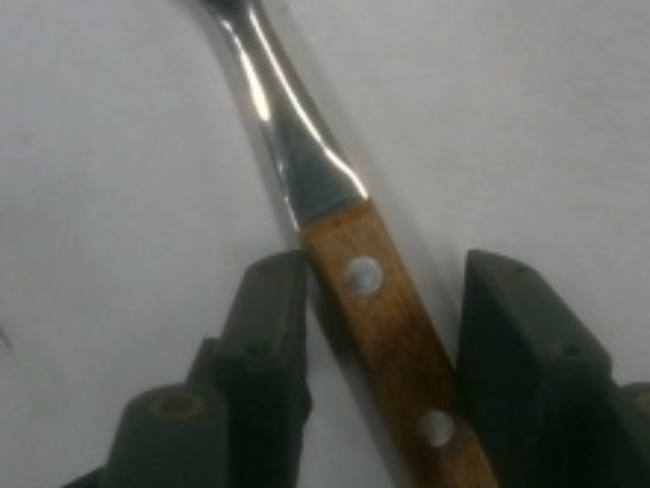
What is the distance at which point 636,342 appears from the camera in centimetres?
11.5

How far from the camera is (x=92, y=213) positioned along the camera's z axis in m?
0.11

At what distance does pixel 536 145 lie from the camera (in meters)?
0.11

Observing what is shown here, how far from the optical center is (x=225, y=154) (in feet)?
0.37

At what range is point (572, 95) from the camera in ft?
0.37

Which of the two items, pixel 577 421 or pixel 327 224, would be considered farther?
pixel 327 224

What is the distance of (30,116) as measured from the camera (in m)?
0.11

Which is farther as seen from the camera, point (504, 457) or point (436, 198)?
point (436, 198)

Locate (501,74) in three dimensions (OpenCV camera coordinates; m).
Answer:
(0.031, -0.030, 0.113)

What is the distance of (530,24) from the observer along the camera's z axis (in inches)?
4.45

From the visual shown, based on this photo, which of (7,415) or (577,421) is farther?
(7,415)

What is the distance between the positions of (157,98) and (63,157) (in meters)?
0.02

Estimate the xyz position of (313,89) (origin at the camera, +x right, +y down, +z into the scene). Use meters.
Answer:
(-0.002, -0.027, 0.113)

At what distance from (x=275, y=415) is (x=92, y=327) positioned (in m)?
0.06

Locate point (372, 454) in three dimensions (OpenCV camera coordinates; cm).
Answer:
(0.9, 3.8, 11.5)

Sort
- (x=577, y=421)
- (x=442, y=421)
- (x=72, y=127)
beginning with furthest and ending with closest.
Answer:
(x=72, y=127) → (x=442, y=421) → (x=577, y=421)

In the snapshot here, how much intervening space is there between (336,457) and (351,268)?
0.04 meters

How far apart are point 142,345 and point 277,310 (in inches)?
1.75

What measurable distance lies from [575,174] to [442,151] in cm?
2.4

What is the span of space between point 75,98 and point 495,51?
7.4 centimetres

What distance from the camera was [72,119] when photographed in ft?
0.37

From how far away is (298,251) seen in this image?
0.365ft

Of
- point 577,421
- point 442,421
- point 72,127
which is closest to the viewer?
point 577,421
